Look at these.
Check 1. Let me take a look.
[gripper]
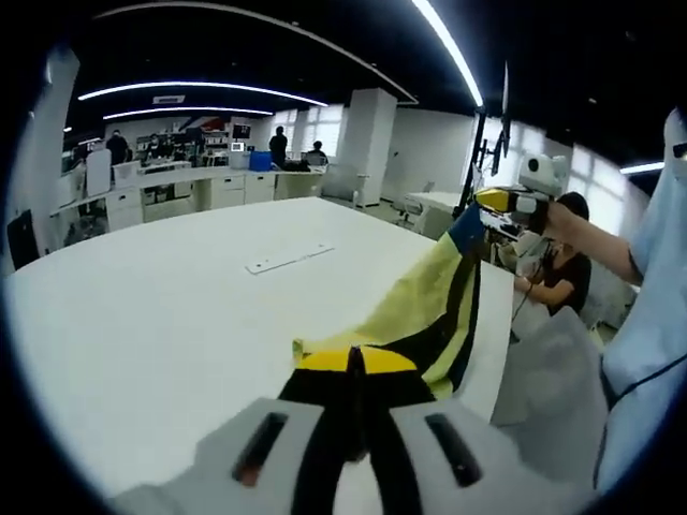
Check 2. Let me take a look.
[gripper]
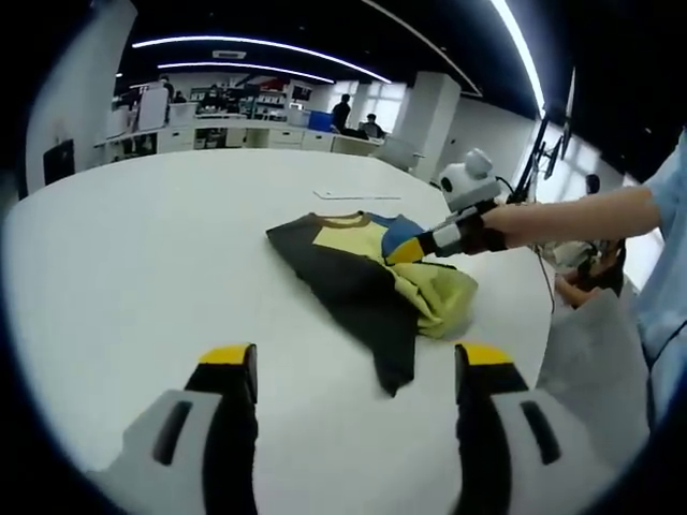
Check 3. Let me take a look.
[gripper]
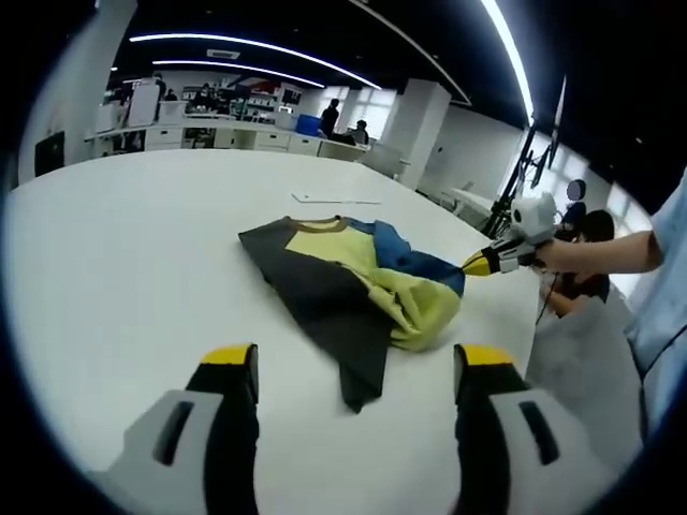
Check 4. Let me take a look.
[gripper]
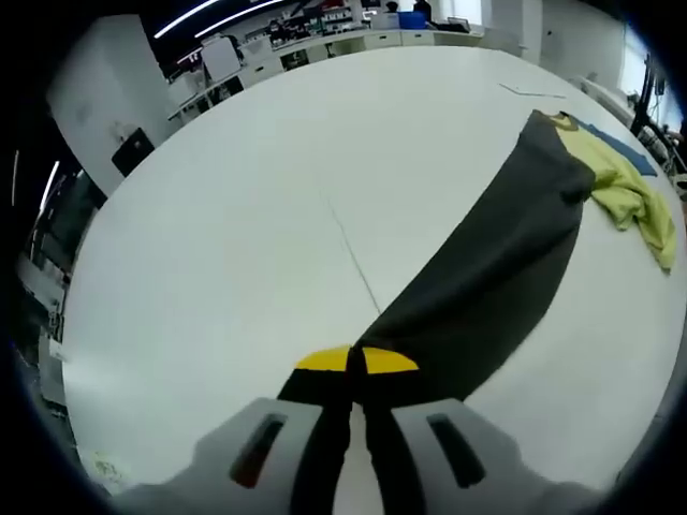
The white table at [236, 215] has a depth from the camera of 21.1 centimeters.
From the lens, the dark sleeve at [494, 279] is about 12.3 centimeters away.
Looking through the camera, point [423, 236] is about 15.8 centimeters away.
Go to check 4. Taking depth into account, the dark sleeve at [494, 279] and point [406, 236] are 7.0 centimeters apart.
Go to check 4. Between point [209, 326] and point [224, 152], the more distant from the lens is point [224, 152].
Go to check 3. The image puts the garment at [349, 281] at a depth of 25.4 centimeters.
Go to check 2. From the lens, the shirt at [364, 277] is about 26.5 centimeters away.
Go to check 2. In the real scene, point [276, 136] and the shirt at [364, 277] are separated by 230.0 centimeters, point to point.
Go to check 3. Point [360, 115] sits 556.8 centimeters from the camera.
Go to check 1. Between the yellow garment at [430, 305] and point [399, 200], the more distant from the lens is point [399, 200].
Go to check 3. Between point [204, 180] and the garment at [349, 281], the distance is 48.5 centimeters.
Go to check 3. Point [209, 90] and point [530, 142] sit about 619.5 centimeters from each other.
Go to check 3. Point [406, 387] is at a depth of 19.4 centimeters.
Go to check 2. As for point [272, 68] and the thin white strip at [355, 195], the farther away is point [272, 68].
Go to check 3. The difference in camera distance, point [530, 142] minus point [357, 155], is -219.0 centimeters.
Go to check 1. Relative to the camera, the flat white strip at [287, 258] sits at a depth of 61.2 centimeters.
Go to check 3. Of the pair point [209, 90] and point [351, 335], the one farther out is point [209, 90].
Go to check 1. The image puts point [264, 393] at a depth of 24.7 centimeters.
